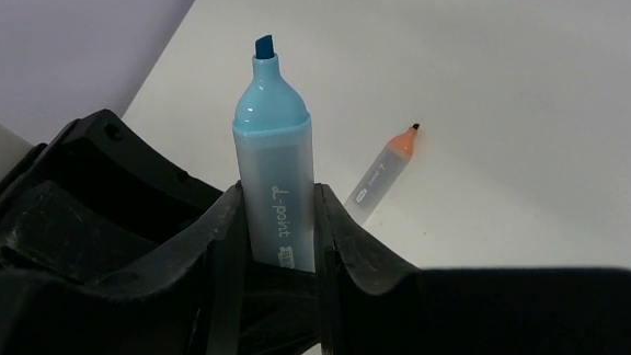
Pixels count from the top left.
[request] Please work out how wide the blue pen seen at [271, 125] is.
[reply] 2.3 cm
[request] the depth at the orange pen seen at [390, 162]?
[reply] 35.8 cm
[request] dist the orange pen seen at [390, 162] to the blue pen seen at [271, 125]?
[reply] 24.8 cm
